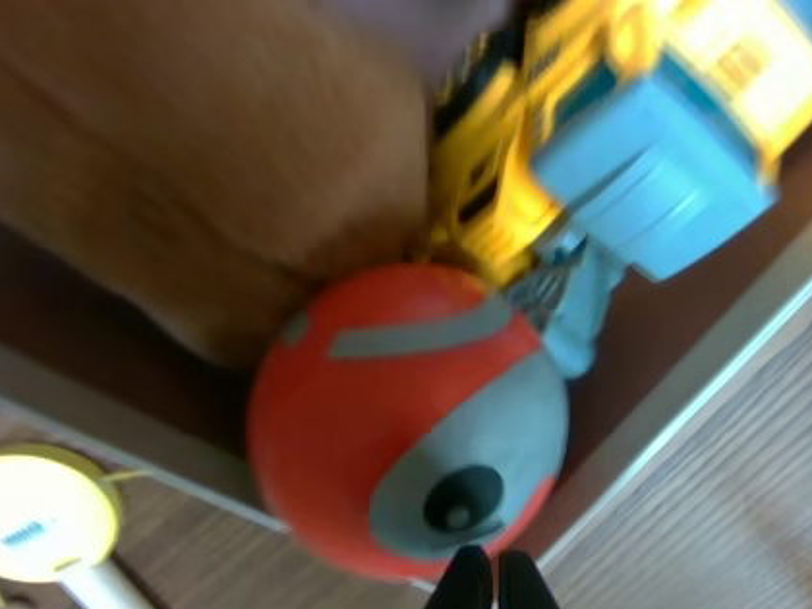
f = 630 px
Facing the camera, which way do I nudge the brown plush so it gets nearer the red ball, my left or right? left
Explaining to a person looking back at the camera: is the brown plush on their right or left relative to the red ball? right
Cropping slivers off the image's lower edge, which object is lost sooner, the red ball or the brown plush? the red ball
